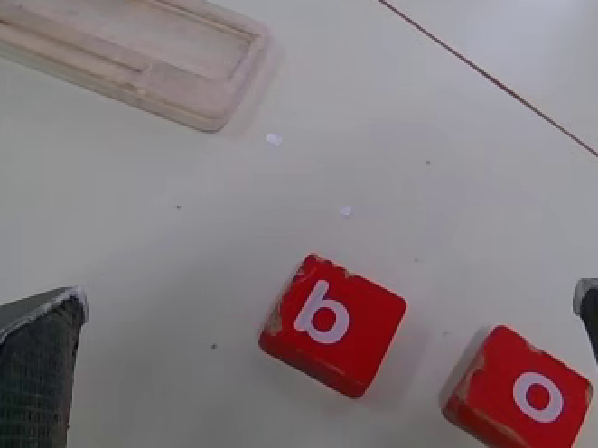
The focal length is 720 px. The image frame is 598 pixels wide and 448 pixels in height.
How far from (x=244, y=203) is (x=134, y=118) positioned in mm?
46

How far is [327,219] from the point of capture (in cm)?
21.3

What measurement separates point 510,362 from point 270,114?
0.108 m

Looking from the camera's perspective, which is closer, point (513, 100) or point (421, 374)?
point (421, 374)

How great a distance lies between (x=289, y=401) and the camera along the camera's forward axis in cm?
17.8

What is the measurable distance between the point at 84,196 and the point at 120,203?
0.010 metres

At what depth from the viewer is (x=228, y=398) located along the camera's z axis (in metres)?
0.174

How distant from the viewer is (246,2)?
10.52 inches

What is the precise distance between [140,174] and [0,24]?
0.229 ft

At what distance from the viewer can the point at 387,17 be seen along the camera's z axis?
0.929 feet

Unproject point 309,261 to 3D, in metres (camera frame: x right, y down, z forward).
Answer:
(0.003, 0.010, 0.190)

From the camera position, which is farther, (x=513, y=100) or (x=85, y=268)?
(x=513, y=100)

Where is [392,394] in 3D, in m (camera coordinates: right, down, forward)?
(0.024, 0.044, 0.184)

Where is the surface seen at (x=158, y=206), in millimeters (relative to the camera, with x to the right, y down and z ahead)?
(-41, -5, 206)

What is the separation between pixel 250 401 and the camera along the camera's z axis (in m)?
0.176

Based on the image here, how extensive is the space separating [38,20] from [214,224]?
0.092m

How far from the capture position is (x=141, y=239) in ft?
0.647

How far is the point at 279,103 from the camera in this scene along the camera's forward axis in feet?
0.783

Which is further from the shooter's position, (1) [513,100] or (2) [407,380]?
(1) [513,100]

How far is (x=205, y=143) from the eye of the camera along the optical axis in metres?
0.222

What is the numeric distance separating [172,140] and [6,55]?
6.1 cm
